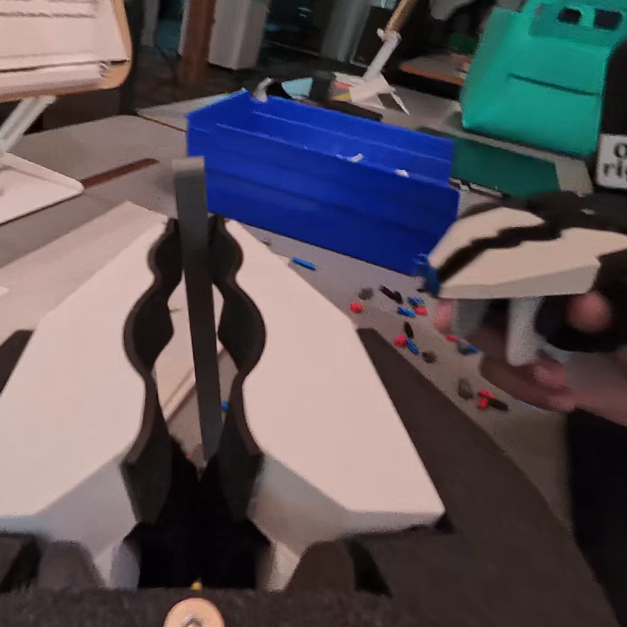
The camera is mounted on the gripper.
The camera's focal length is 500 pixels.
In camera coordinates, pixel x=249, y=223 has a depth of 0.552 metres.
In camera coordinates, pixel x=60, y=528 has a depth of 0.059 metres.
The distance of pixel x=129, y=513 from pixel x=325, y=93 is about 1.321 metres.
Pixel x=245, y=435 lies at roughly 0.076 metres from the camera.
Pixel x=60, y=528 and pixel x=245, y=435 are 0.028 metres apart.
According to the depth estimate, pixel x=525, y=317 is 0.244 metres from the camera.
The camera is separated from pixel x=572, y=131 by 1.289 metres.
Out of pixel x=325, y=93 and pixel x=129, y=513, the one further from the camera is pixel x=325, y=93.
